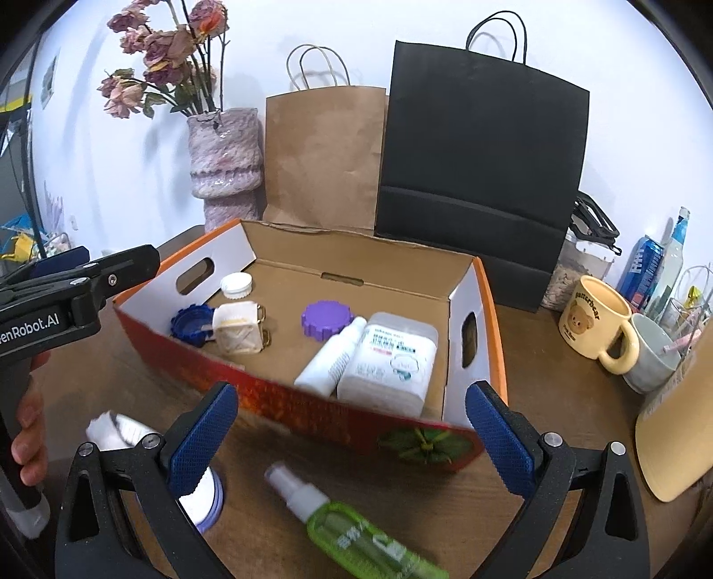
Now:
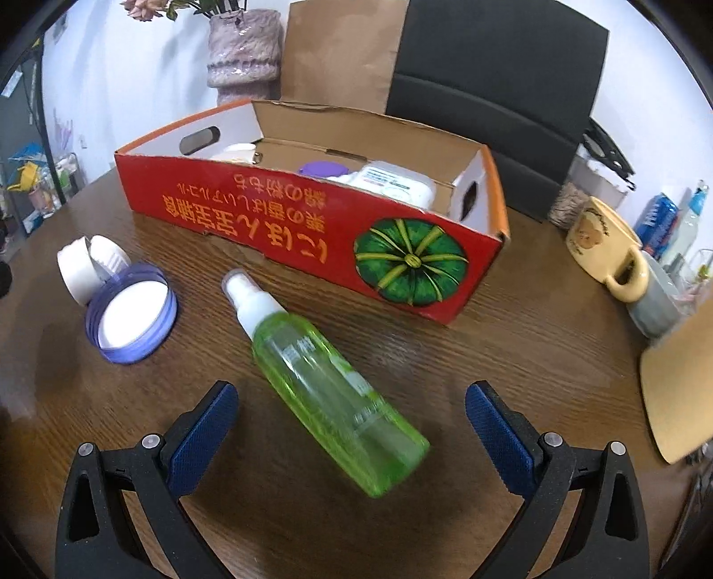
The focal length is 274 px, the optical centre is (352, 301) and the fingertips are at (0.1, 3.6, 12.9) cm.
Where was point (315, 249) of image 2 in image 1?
[340, 436]
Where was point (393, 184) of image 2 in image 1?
[400, 349]
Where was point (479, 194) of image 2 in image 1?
[478, 333]
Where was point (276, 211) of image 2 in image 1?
[302, 410]
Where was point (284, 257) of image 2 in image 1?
[310, 435]
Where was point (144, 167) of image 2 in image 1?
[148, 336]
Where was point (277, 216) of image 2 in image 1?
[302, 413]
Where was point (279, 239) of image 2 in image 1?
[305, 425]
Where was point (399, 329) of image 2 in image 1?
[418, 483]
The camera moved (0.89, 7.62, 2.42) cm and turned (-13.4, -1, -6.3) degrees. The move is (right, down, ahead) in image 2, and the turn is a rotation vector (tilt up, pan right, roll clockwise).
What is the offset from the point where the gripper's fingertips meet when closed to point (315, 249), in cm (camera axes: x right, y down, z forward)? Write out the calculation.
In image 1: (340, 436)
Lens distortion: too large to triangulate
Depth by eye ≈ 15.5 cm
Right of the camera = (x − centre x) × depth / focal length = (315 − 352) × 15.5 / 274 = -2.1 cm
Down from the camera = (y − centre y) × depth / focal length = (249 − 301) × 15.5 / 274 = -2.9 cm
Offset = (right, down, depth) − fingertips = (-2.1, -2.9, 15.5) − (0.1, 3.6, 12.9) = (-2.2, -6.5, 2.6) cm
Is that point where the fingertips would close? no
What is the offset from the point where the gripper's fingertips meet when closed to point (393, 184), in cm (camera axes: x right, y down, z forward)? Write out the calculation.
In image 1: (400, 349)
Lens distortion: too large to triangulate
Depth by eye ≈ 18.3 cm
Right of the camera ≈ 2.9 cm
Down from the camera ≈ -8.4 cm
Offset = (right, down, depth) − fingertips = (2.9, -8.4, 18.3) − (0.1, 3.6, 12.9) = (2.8, -12.0, 5.4) cm
Is that point where the fingertips would close? no
